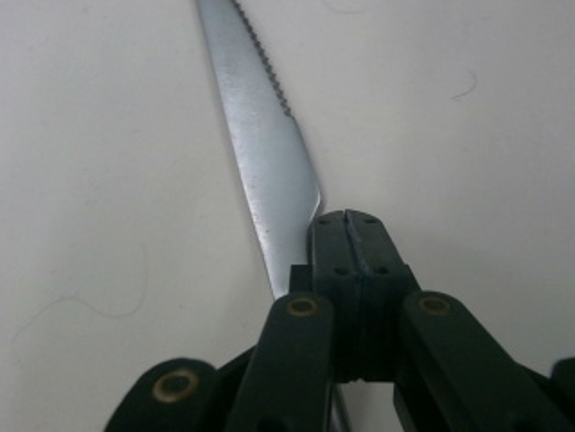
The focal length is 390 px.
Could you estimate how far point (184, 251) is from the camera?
11.9cm

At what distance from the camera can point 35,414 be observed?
0.113 m

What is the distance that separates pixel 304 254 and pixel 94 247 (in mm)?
67

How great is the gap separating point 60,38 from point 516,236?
6.35 inches

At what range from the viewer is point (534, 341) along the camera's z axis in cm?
10.8

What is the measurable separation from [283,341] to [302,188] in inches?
2.25

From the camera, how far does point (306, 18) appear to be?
131 millimetres

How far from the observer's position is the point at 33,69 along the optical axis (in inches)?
5.25

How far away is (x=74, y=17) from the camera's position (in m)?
0.137

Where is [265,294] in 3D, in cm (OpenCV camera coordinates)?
(-0.6, 2.2, 11.2)

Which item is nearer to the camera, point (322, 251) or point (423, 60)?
point (322, 251)

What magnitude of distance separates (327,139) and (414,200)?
3.3 cm

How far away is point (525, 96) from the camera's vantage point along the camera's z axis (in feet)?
0.399

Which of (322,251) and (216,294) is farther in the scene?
(216,294)

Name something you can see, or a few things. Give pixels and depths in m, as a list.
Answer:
- serrated blade [261, 135]: 0.124 m

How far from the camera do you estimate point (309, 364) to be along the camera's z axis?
0.186ft

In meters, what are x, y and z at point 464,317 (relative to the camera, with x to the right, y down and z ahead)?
(0.031, 0.018, 0.066)
